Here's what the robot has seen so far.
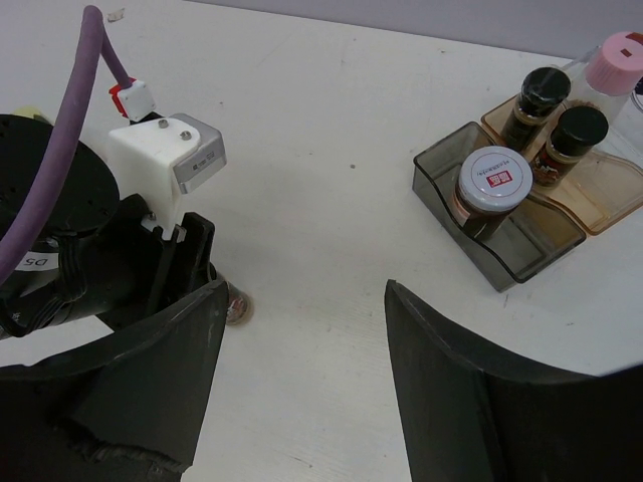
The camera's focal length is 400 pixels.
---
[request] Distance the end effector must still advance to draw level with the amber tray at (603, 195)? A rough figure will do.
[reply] 22 centimetres
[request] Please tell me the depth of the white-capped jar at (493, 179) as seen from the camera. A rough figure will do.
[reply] 35 centimetres
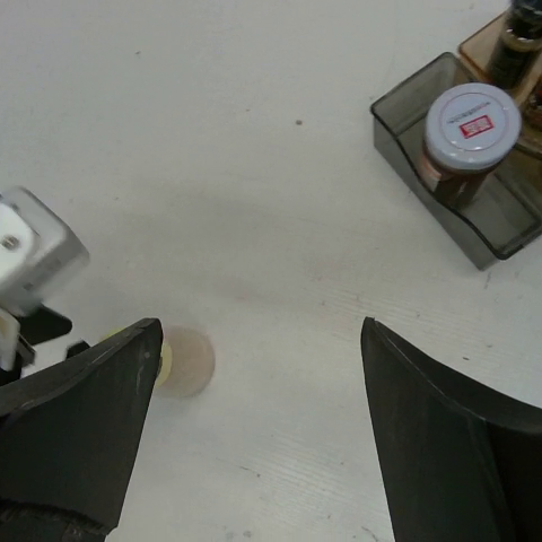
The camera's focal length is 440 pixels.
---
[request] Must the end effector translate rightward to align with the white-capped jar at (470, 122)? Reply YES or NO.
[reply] YES
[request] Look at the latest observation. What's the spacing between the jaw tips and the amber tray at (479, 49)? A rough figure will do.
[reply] 33 centimetres
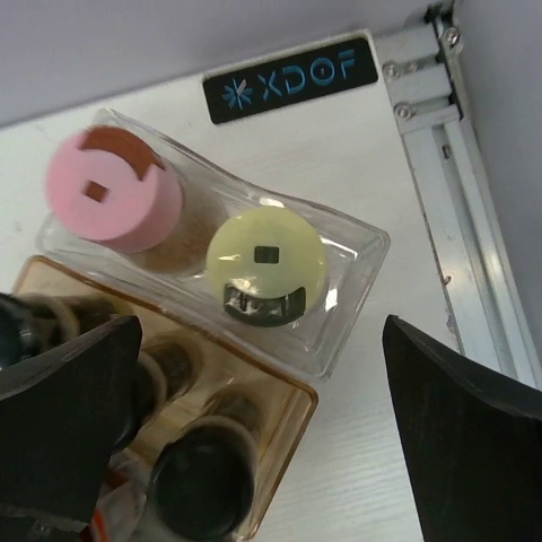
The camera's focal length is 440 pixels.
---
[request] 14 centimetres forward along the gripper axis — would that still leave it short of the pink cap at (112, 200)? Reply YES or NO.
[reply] NO
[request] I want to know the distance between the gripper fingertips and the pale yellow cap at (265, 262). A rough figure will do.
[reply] 3 centimetres
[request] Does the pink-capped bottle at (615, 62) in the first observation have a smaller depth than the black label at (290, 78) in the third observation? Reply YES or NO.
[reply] NO
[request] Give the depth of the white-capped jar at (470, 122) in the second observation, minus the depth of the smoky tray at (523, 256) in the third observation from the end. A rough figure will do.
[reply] -12 centimetres
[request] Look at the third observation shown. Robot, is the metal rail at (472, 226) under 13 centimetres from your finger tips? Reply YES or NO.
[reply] NO
